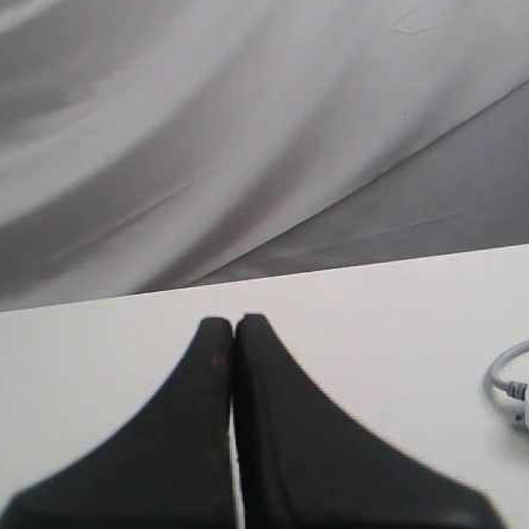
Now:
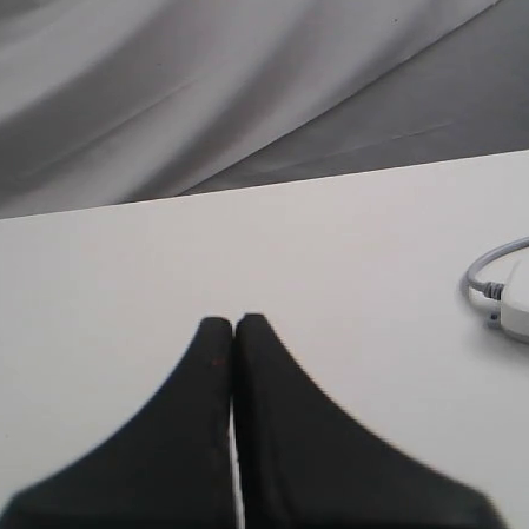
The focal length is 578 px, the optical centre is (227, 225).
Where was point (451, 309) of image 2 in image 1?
[475, 408]
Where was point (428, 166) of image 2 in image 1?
[444, 258]
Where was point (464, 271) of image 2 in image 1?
[487, 369]
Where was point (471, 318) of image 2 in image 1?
[496, 419]
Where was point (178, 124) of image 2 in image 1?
[198, 212]
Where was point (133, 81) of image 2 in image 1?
[155, 172]
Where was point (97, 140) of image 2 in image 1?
[119, 228]
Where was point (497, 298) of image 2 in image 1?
[521, 398]
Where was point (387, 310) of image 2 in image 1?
[409, 408]
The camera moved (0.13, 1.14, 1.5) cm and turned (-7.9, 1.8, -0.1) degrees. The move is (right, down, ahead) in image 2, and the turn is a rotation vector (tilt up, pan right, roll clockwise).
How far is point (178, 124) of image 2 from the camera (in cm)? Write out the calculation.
In image 1: (198, 212)
Lens distortion: small
Corrected for the turn = (198, 212) rotated by (7.9, -1.8, 0.1) degrees = (179, 131)
Disparity in y = 131 − 124 = 7 px, too small to triangulate
Depth ≈ 117.9 cm
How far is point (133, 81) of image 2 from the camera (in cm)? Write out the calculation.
In image 1: (155, 172)
Lens distortion: small
Corrected for the turn = (155, 172) rotated by (7.9, -1.8, 0.1) degrees = (135, 89)
Disparity in y = 89 − 81 = 8 px, too small to triangulate
Depth ≈ 113.5 cm
